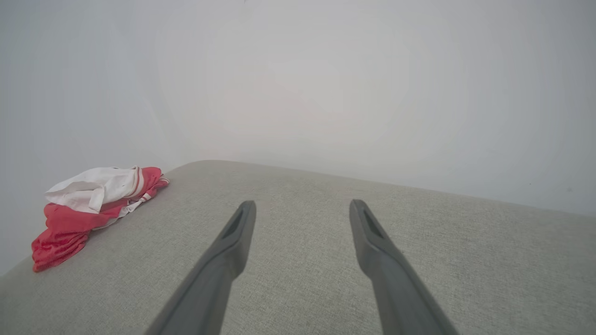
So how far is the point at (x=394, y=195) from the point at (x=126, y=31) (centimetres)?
It comes to 95.5 cm.

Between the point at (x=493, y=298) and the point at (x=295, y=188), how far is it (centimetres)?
I'd say 29.1 cm.

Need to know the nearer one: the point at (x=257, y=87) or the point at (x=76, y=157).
That's the point at (x=257, y=87).

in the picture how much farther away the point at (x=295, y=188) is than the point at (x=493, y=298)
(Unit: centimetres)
21.0 cm.

